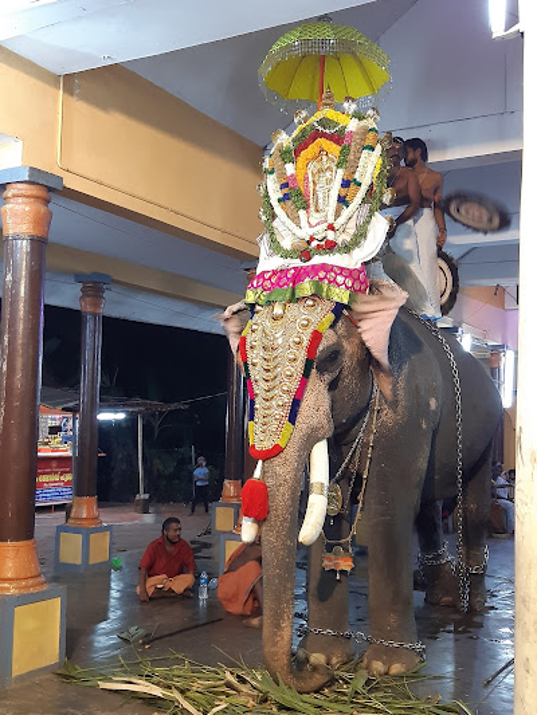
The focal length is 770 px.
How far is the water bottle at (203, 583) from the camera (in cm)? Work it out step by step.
Edge pixels: (203, 570), (203, 600)
Physical span ≈ 25.0 cm
Span in the image = 600 - 570 = 30 px
Distance from the camera = focal length * physical span / span in the image = 770 * 25.0 / 30 = 641.7 cm
